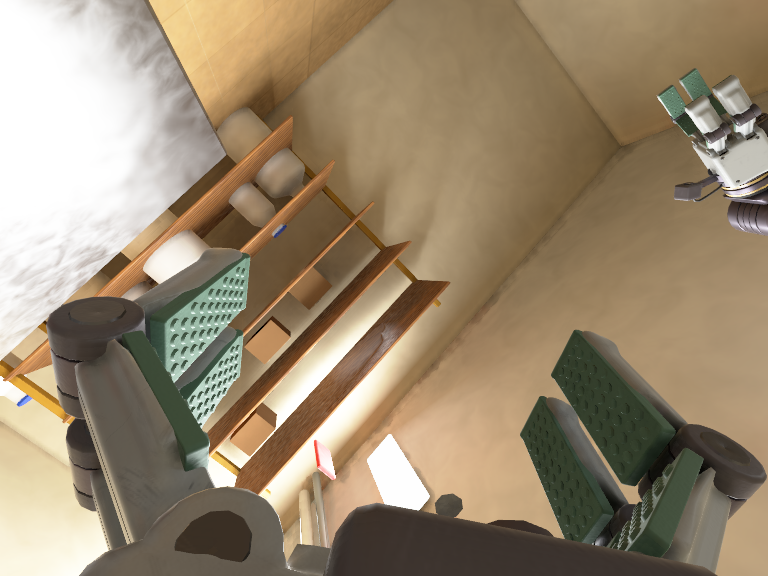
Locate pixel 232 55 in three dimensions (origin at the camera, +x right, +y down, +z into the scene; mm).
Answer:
(-1027, -1576, 2481)

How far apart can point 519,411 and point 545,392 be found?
23.9cm

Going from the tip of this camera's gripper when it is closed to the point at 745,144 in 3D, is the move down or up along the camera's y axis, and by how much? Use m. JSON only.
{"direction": "up", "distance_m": 0.212}

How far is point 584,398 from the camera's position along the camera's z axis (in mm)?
114

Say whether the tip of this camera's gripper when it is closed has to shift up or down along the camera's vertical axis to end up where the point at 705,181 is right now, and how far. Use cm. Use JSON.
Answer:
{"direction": "up", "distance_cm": 17.8}

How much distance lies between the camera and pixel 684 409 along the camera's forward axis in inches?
74.90

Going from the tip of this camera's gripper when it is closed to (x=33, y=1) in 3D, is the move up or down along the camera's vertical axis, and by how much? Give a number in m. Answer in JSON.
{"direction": "up", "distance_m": 0.328}

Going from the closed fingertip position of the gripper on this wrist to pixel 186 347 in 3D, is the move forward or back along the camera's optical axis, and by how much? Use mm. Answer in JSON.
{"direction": "back", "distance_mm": 43}

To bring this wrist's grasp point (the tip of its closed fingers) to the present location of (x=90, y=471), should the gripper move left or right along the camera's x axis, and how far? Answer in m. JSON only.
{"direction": "left", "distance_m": 0.071}

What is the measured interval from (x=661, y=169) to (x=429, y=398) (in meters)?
3.35

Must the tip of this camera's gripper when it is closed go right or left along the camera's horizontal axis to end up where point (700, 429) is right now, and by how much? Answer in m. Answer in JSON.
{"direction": "right", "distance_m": 0.070}

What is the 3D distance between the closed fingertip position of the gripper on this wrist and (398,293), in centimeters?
406.9

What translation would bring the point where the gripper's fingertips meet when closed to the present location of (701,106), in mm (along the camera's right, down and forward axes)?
(386, -247, 317)

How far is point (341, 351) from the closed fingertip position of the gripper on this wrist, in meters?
4.01

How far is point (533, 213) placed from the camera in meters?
4.60

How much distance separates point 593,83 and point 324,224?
3752mm

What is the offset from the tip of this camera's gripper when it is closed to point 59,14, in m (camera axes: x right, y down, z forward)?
(-0.378, -0.337, 0.286)

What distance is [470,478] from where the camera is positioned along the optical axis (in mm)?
2624

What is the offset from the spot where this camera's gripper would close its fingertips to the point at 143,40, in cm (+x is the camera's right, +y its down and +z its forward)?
(-36.2, -39.0, 40.9)

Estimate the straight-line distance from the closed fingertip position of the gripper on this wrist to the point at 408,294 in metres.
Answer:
3.70
